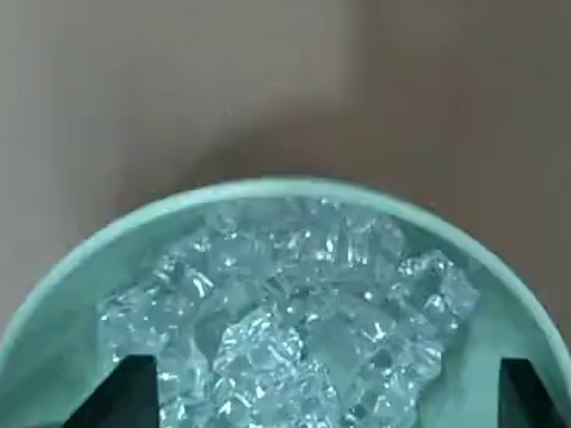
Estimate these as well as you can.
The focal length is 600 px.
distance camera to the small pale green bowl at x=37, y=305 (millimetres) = 132
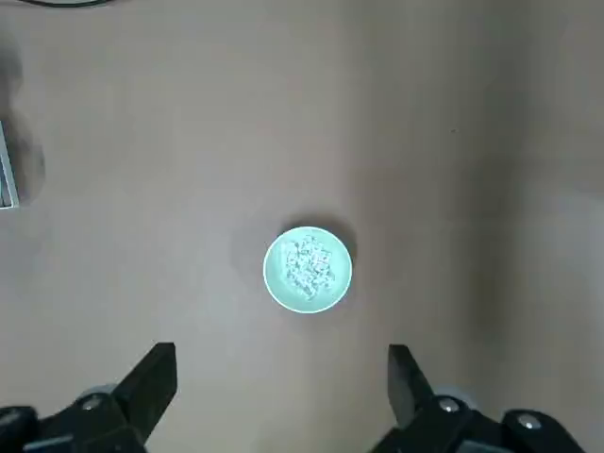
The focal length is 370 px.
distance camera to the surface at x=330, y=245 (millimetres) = 582
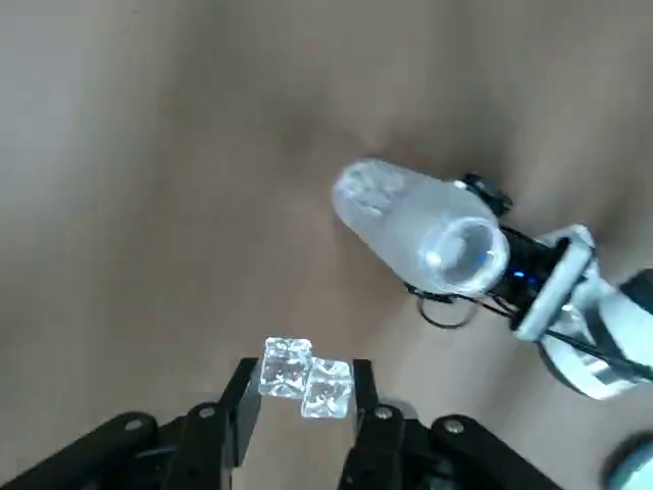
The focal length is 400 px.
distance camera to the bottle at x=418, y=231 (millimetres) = 305
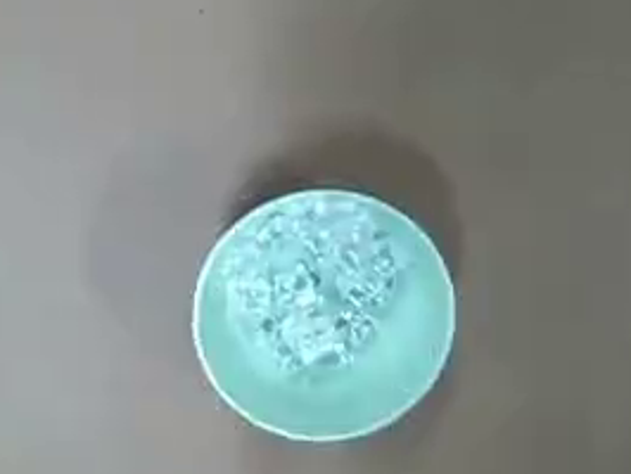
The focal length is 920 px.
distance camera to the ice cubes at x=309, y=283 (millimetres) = 512
